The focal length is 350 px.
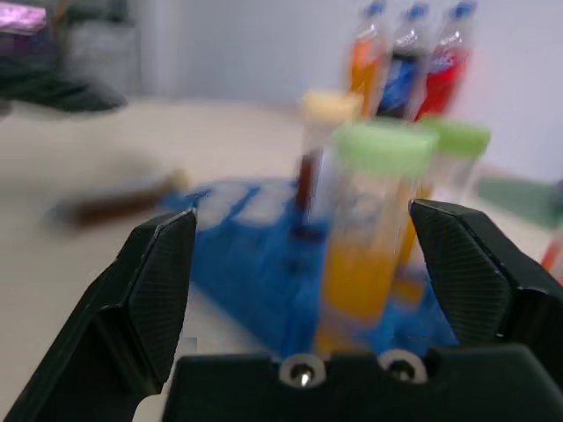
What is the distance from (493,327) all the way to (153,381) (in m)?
0.066

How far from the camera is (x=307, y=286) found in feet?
0.528

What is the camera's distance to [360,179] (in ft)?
0.392

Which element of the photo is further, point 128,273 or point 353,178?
point 353,178

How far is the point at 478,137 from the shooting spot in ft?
0.507

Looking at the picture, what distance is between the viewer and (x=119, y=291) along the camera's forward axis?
0.061 meters

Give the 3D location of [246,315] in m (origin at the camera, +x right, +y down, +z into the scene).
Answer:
(-0.016, 0.054, 0.178)

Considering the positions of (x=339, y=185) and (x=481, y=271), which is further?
(x=339, y=185)

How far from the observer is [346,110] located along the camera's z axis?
192 mm

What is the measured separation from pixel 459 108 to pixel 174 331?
0.684 meters

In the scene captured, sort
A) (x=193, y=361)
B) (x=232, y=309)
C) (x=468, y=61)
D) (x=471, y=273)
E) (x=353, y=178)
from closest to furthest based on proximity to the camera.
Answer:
(x=193, y=361) → (x=471, y=273) → (x=353, y=178) → (x=232, y=309) → (x=468, y=61)

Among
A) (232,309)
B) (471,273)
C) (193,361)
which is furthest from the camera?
(232,309)

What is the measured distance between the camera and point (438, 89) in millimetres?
616

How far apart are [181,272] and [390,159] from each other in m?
0.070

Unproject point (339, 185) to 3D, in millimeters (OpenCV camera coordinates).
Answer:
(23, -9, 133)

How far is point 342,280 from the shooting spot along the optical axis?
139 millimetres

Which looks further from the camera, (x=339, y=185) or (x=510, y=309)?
(x=339, y=185)

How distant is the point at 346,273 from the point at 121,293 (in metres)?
0.094

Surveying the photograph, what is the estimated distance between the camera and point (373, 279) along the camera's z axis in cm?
13.4

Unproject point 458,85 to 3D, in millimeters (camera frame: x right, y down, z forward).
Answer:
(323, -222, 621)

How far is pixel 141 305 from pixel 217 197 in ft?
0.567

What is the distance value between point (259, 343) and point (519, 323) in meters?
0.136

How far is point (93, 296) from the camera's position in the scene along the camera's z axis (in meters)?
0.061
